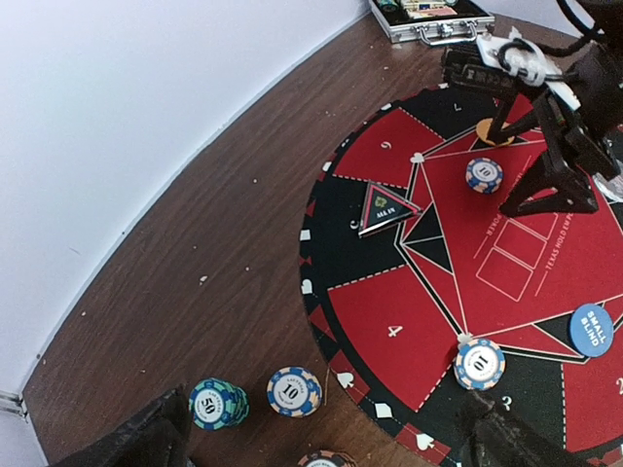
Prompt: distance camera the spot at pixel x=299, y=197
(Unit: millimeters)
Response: 370 millimeters

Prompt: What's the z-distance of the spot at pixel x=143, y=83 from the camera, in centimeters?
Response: 37.2 centimeters

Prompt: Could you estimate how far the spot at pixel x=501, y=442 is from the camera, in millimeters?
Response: 64 millimeters

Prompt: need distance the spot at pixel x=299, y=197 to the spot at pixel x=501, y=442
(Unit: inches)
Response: 13.0 inches

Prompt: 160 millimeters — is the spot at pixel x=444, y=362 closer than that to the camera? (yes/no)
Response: No

